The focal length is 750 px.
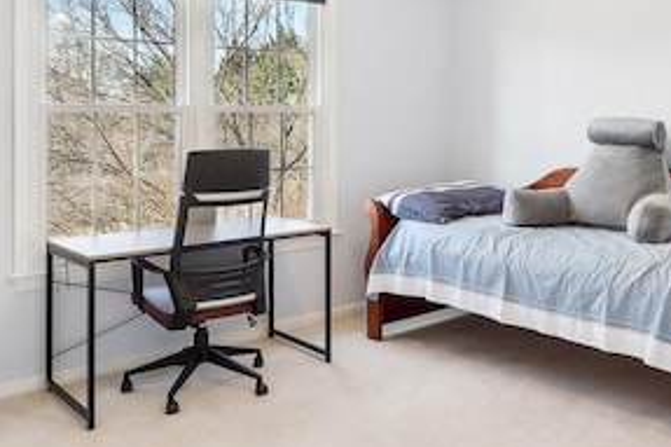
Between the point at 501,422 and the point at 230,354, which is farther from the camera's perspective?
the point at 230,354

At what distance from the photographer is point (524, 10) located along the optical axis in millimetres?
4574

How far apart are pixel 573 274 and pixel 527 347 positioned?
38.1 inches

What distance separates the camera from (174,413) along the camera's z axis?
3.42 meters

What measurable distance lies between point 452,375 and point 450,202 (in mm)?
968

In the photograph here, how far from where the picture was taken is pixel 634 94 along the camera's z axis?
402 centimetres

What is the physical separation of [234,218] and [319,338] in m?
0.85

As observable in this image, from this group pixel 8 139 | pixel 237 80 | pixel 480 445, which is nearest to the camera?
pixel 480 445

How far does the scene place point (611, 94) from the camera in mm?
4134

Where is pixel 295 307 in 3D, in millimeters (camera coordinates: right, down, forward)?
(-210, 475, 4590)

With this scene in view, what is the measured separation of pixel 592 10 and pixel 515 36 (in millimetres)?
606

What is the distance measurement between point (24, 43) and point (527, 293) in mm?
2571

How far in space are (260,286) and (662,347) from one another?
1776 millimetres

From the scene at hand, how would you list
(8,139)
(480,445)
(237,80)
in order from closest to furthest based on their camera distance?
(480,445), (8,139), (237,80)

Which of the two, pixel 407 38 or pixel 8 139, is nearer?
pixel 8 139

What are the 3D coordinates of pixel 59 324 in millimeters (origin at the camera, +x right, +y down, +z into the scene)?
(-1265, 445, 3848)

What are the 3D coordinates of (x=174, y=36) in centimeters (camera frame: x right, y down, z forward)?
(-85, -101, 407)

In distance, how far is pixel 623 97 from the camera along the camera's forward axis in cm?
407

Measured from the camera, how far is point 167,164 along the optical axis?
4.12 metres

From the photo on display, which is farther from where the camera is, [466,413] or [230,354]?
[230,354]

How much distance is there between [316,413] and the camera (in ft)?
11.0

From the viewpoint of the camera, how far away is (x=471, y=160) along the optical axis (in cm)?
507

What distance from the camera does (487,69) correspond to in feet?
16.0
